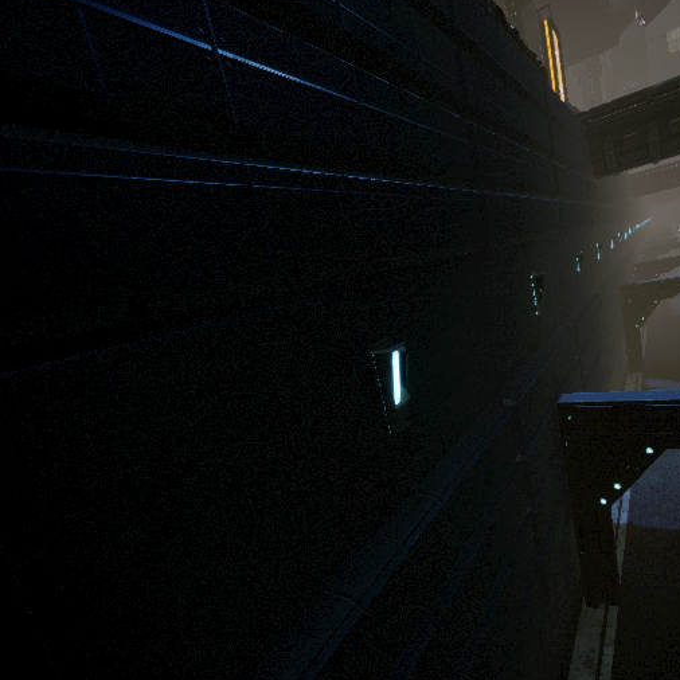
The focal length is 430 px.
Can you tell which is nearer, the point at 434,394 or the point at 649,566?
the point at 434,394

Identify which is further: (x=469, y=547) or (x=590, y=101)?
(x=590, y=101)

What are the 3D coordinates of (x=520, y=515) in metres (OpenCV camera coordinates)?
(2.74, 2.65, 6.12)

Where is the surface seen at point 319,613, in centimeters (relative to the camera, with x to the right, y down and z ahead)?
(-14, 203, 305)

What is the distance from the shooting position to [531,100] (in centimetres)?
938

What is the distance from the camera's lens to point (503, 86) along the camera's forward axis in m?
7.50

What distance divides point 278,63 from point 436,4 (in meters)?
3.56

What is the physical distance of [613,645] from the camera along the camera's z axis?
26.2ft

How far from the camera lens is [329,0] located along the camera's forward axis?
143 inches

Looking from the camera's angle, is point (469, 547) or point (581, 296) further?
point (581, 296)

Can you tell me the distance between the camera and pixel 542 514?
7024mm

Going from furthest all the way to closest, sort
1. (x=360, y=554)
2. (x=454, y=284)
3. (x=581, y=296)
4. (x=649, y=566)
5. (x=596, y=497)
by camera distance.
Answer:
(x=581, y=296), (x=649, y=566), (x=596, y=497), (x=454, y=284), (x=360, y=554)

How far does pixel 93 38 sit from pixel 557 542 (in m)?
9.21

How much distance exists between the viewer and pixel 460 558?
4.59m

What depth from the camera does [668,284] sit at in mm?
21118

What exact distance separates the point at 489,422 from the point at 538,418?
84.1 inches

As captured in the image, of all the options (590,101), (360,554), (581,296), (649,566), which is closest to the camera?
(360,554)

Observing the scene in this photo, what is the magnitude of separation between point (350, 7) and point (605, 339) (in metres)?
16.3

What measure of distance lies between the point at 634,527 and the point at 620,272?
17.0m

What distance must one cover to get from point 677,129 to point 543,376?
12522 millimetres

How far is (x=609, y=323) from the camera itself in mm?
17350

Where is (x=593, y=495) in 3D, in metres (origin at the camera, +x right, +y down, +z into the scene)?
(5.32, 3.27, 8.44)

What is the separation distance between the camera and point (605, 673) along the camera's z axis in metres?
7.47
